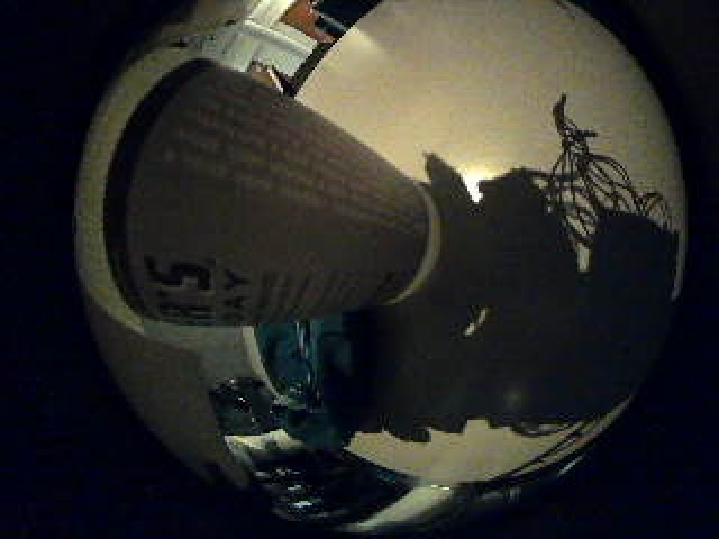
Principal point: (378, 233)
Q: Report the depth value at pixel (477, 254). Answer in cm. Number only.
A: 7.6
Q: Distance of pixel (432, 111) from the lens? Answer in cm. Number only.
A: 10.0
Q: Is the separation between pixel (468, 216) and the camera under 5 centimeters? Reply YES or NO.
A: NO
